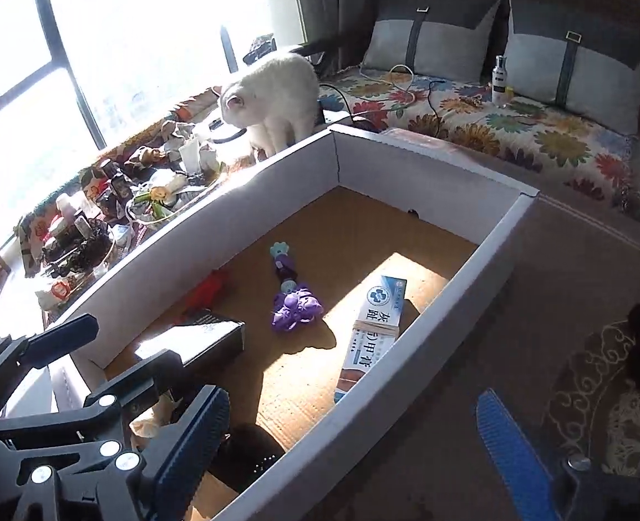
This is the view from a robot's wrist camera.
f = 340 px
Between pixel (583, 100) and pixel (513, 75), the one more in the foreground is pixel (583, 100).
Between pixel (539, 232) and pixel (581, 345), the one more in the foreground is pixel (581, 345).
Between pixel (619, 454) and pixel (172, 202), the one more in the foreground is pixel (619, 454).
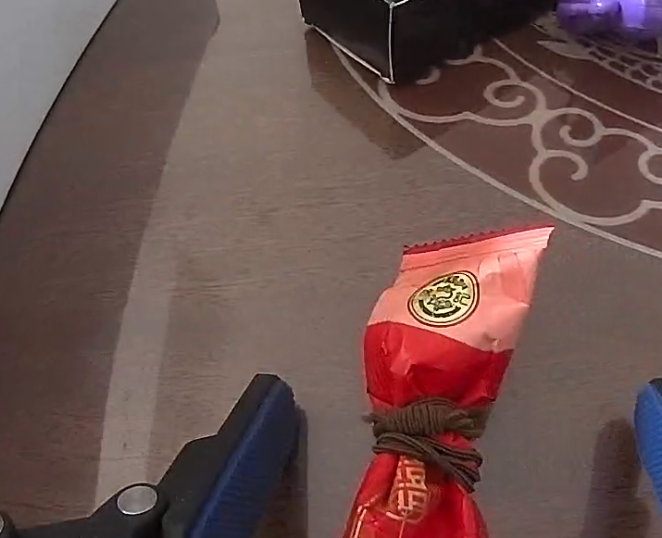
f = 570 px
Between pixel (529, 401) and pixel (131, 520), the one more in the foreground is pixel (131, 520).
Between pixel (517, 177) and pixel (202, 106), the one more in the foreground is pixel (517, 177).
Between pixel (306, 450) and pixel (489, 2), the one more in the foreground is pixel (306, 450).
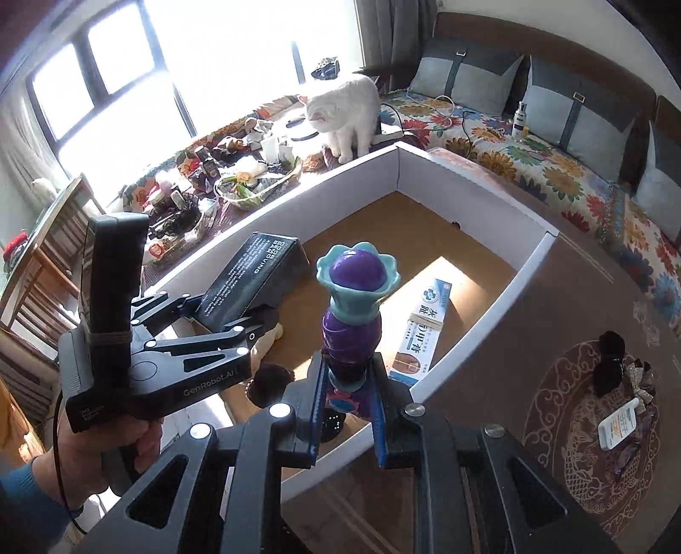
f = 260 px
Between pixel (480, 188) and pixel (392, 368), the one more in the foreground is pixel (392, 368).
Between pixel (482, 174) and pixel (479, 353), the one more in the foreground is pixel (479, 353).
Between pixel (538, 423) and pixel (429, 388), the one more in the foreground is pixel (429, 388).
